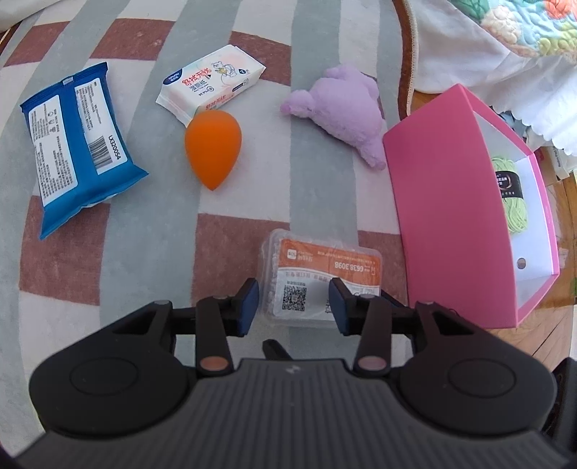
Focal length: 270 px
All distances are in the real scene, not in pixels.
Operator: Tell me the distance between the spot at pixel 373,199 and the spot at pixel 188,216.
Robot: around 163 mm
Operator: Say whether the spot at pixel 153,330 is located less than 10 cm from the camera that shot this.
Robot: yep
